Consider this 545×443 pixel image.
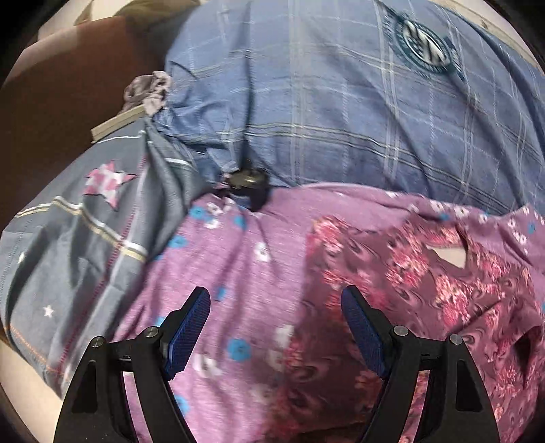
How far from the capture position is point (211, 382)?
0.16m

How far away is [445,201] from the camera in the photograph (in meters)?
0.24

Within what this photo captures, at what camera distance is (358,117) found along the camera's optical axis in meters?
0.24

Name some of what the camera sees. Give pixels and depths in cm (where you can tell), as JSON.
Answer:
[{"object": "round emblem", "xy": [424, 46]}, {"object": "pink star", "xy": [108, 182], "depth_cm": 25.5}]

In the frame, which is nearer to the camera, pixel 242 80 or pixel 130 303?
pixel 130 303

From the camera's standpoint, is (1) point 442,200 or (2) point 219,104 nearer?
(1) point 442,200

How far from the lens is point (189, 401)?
14.5 centimetres

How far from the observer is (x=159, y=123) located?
1.094ft

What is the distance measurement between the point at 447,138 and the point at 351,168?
0.16 meters

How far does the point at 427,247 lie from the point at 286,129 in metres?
0.26

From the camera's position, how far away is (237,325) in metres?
0.20

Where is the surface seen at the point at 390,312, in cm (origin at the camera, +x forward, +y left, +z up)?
(19.3, -12.1, -8.1)

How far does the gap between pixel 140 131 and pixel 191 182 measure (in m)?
0.20

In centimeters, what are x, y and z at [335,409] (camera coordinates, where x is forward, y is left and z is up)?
(13.1, -5.0, -14.6)

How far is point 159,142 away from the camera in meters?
0.32

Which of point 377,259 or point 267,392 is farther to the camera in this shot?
point 377,259

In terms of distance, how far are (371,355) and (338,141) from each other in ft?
0.89

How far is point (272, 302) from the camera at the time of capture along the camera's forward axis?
0.710 feet
